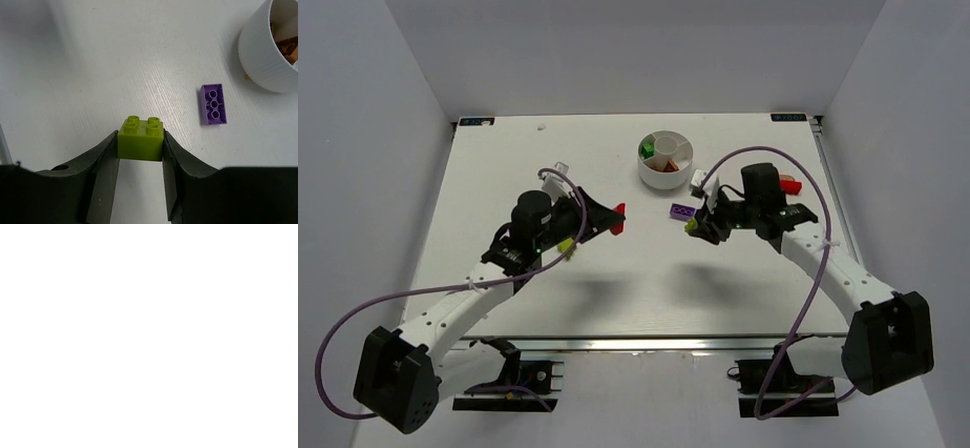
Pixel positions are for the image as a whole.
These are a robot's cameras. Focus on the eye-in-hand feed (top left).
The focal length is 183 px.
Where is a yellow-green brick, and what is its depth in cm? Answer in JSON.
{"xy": [140, 135], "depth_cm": 12.3}
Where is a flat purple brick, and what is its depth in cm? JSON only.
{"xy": [214, 104], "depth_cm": 28.8}
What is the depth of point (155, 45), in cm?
30.9
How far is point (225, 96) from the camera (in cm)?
30.7
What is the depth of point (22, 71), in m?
0.29
